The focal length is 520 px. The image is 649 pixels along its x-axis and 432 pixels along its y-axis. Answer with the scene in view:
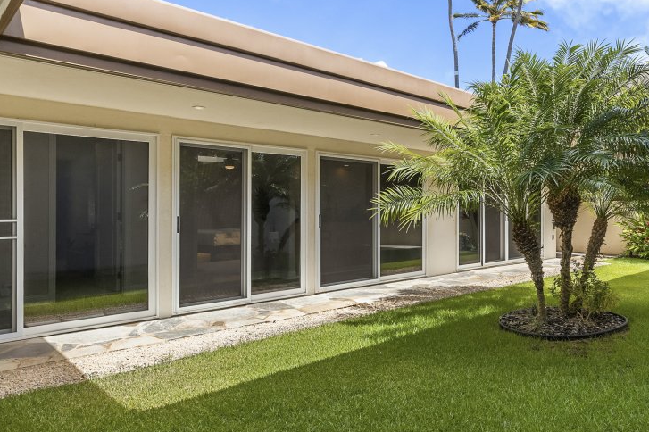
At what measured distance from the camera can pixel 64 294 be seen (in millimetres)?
6844

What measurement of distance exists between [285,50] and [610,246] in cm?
1259

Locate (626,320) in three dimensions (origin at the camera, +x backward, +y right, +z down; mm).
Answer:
(-5782, 3668, 1278)

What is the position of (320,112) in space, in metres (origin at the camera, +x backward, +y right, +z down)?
(-6.60, -0.01, -1.31)

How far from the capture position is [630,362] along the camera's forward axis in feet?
14.5

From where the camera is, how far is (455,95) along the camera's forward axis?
979 cm

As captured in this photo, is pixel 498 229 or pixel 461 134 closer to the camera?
pixel 461 134

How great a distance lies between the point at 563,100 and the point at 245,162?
462cm

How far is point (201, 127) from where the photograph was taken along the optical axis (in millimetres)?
7607

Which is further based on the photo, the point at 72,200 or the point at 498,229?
the point at 498,229

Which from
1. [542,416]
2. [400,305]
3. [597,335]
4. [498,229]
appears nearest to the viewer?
[542,416]

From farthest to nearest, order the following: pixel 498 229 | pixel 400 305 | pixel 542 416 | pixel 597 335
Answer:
1. pixel 498 229
2. pixel 400 305
3. pixel 597 335
4. pixel 542 416

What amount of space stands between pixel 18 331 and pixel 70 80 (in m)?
2.97

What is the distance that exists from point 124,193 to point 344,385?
4.26 meters

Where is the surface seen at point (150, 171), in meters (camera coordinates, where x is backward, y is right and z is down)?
(-7.30, -2.25, -0.59)

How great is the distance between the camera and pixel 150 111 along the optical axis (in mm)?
6925

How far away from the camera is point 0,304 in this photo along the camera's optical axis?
6390 mm

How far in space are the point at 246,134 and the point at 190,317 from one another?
2.77 meters

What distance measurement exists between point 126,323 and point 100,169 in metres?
2.00

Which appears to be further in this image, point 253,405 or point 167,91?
point 167,91

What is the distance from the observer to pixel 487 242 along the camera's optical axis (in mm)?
12282

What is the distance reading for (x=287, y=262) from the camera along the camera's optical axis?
866cm

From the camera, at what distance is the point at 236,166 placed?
802 cm
